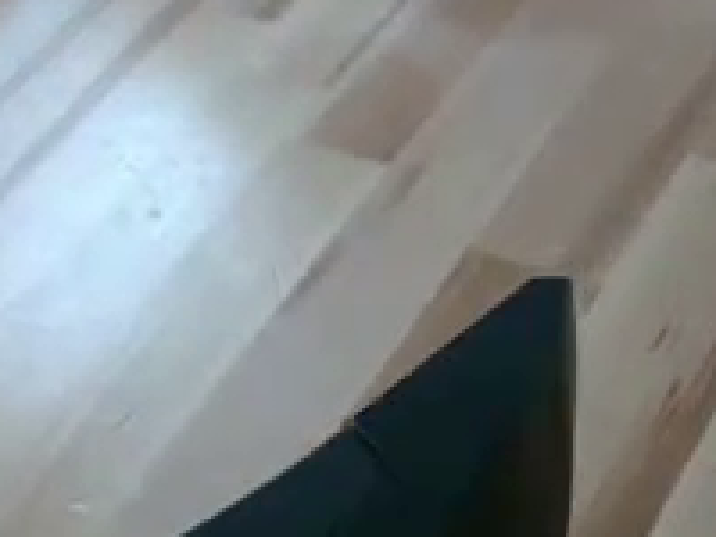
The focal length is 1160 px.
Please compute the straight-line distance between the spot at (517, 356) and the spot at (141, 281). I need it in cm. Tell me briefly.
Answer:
As the crow flies, the spot at (517, 356) to the spot at (141, 281) is 29.7 cm.
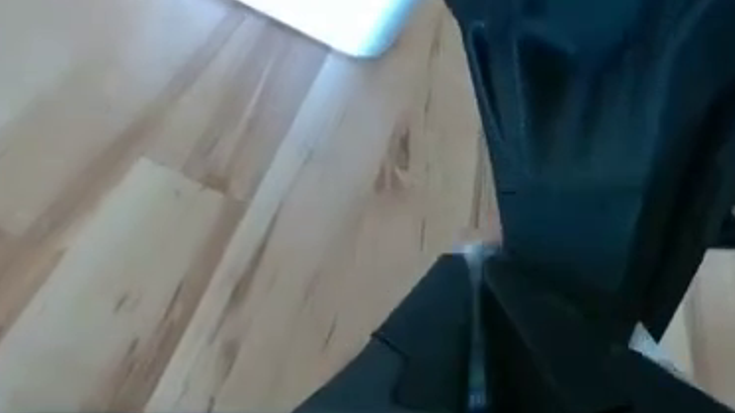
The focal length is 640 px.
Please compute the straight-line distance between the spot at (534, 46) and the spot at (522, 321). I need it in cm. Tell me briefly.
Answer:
As the crow flies, the spot at (534, 46) to the spot at (522, 321) is 5.9 cm.
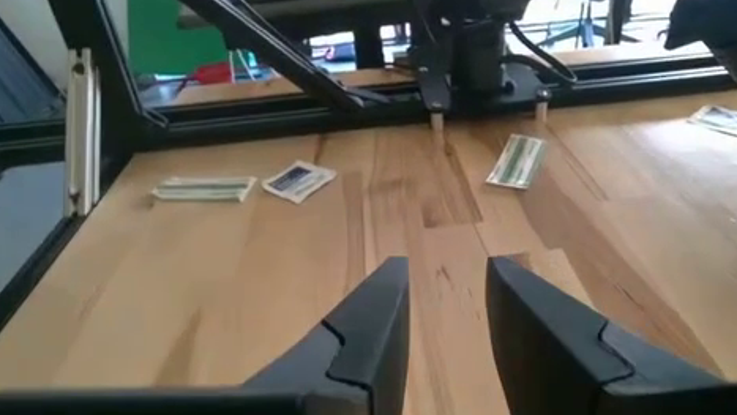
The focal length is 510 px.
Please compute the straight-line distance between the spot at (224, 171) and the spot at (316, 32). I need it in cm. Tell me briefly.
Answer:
As the crow flies, the spot at (224, 171) to the spot at (316, 32) is 40.3 cm.
